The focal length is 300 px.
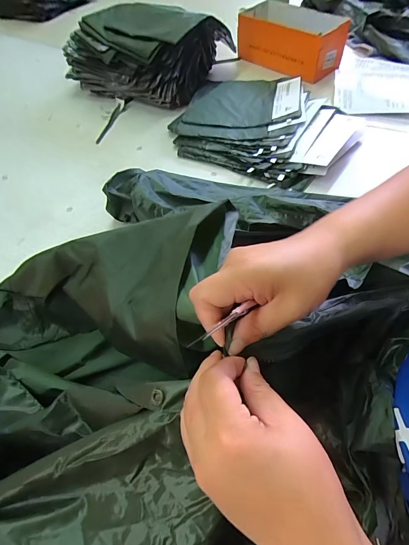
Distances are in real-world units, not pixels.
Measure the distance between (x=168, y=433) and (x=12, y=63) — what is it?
1.662m

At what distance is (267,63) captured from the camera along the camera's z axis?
103.2 cm

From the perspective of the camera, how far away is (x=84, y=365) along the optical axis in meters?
0.446

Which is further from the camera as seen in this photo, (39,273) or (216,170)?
(216,170)

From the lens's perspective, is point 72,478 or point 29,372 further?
point 29,372

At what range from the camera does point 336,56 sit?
3.223 ft

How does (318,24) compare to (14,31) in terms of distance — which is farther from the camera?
(14,31)

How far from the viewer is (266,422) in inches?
6.82

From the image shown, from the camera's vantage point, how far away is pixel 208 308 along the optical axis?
20.3cm

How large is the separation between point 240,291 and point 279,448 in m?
0.093

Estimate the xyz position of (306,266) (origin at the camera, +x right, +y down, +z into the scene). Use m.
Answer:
(0.071, -0.004, 0.205)

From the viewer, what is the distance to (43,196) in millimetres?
696

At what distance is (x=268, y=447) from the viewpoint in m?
0.148

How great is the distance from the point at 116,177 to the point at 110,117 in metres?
0.334

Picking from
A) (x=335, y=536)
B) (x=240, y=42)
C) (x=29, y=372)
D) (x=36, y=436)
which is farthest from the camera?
(x=240, y=42)

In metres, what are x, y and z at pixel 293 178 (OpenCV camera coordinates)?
(0.195, -0.204, 0.653)

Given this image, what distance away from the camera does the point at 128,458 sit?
0.255 meters

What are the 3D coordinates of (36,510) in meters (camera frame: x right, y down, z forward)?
(-0.156, 0.222, 0.277)

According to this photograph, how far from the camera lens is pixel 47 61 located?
115.9 cm

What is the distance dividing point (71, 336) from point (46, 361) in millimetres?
50

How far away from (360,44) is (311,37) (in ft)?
1.161

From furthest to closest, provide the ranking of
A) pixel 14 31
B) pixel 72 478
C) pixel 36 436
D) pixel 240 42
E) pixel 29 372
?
1. pixel 14 31
2. pixel 240 42
3. pixel 29 372
4. pixel 36 436
5. pixel 72 478

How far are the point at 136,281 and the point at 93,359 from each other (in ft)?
0.619
